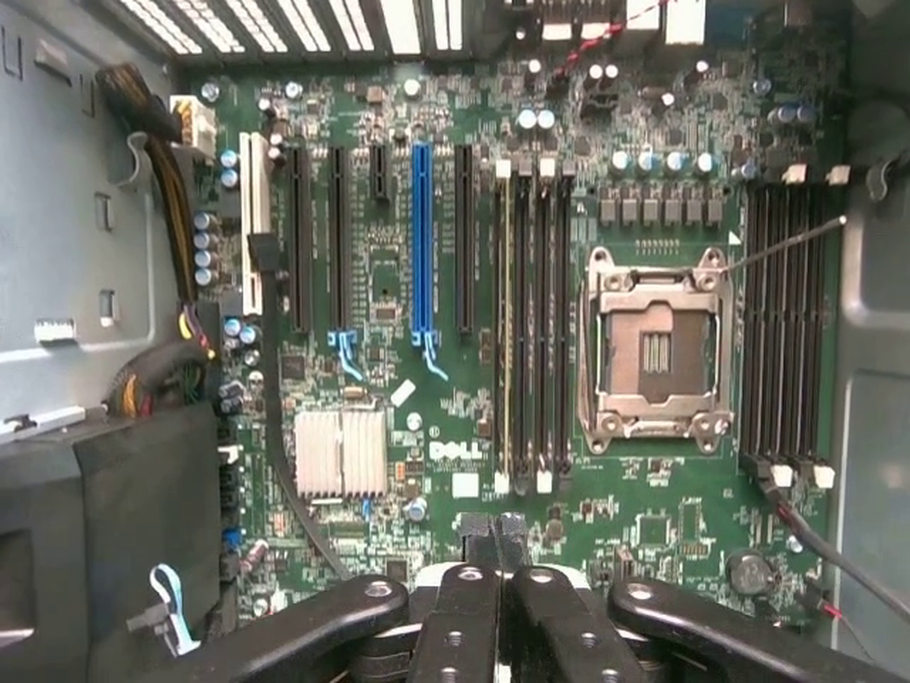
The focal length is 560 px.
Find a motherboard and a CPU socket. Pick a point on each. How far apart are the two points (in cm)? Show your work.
Motherboard: at (522, 330), depth ≈ 27.9 cm
CPU socket: at (656, 326), depth ≈ 27.7 cm
Gap in the image plane ≈ 6.6 cm
Depth gap = 27.9 − 27.7 = 0.2 cm
Straight-line distance = √(gap in the image plane² + depth gap²) = √(6.6² + 0.2²) = 6.6 cm
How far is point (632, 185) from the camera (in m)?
0.275
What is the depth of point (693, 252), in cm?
27.7
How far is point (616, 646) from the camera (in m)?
0.081
